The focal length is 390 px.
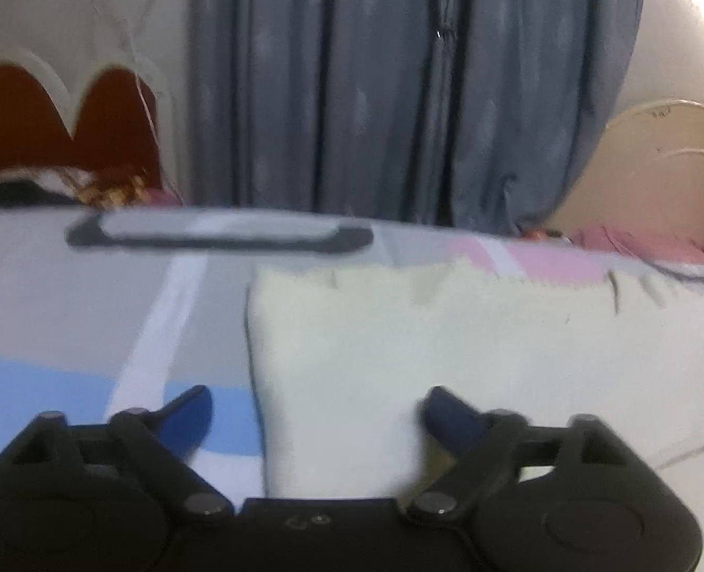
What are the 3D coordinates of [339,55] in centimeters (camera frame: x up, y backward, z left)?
(59.9, -87.8, 2.3)

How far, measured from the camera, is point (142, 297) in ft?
0.645

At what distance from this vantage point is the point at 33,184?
23.77 inches

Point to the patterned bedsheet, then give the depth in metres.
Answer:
(42, 310), 0.173 metres

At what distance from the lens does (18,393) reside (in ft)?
0.406

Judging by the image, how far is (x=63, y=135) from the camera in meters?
0.898

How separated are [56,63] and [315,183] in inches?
37.79

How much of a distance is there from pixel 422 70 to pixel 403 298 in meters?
0.969

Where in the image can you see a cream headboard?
(671,164)

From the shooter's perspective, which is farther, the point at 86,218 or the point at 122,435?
the point at 86,218

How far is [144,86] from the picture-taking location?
0.891 m

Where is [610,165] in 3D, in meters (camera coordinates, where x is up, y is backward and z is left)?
(0.410, -1.050, -0.884)

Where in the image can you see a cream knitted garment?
(462, 341)

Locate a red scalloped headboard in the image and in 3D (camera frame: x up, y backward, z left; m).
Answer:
[42, 116], at (0.564, -0.852, 0.977)

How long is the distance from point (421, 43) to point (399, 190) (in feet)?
1.482

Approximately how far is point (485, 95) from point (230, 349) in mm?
1035

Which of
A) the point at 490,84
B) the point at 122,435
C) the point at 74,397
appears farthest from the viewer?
the point at 490,84

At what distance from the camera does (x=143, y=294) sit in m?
0.199

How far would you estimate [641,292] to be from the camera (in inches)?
10.22

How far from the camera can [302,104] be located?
36.87 inches

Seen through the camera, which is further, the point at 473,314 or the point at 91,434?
the point at 473,314
